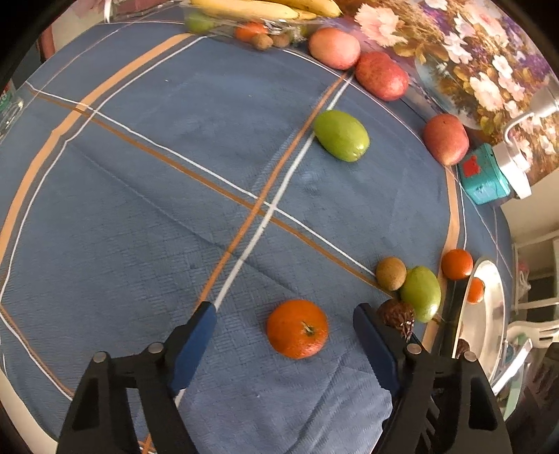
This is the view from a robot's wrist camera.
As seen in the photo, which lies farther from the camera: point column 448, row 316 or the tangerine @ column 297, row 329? point column 448, row 316
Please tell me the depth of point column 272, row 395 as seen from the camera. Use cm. 11.8
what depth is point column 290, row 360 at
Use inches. 5.0
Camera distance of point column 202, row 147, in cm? 13.7
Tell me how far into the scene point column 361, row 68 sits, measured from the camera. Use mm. 198
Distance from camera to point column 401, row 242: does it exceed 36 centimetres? no
